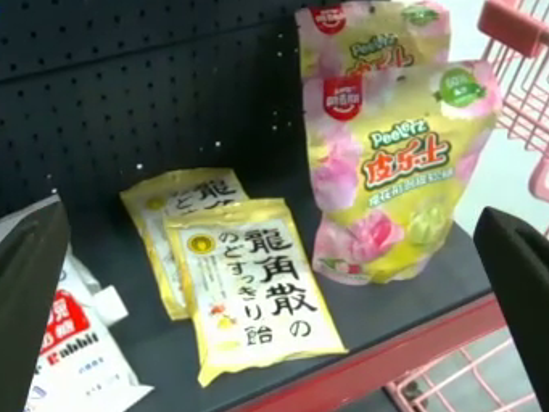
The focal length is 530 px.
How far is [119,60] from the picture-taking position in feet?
1.673

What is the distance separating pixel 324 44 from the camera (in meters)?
0.553

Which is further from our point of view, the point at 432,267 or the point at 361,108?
the point at 432,267

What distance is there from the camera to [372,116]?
0.452 meters

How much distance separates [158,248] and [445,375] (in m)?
0.670

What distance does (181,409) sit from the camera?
41.9cm

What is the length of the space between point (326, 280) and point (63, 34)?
0.336m

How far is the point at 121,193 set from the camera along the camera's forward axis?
0.596m

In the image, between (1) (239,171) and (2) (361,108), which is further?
(1) (239,171)

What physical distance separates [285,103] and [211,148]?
4.01 inches

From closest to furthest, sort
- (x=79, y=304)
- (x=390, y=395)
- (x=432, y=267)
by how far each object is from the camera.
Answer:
(x=79, y=304)
(x=432, y=267)
(x=390, y=395)

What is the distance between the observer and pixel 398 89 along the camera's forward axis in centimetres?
45.6

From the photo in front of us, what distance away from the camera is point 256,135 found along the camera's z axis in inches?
25.29

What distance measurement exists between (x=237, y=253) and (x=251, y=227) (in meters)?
0.040

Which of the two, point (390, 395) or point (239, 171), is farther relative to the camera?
point (390, 395)

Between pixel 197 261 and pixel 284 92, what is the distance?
0.237 metres

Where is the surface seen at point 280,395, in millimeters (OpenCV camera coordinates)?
(5, 163, 447)

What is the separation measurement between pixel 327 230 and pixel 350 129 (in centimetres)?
10.0

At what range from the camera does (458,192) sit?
50.3cm

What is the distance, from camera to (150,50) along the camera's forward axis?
521 mm

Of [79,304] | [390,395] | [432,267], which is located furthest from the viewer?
[390,395]

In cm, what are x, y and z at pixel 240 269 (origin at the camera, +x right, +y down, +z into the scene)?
(-3.3, 6.1, 50.0)

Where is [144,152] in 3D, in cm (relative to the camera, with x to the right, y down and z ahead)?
(-14.5, -5.9, 58.2)
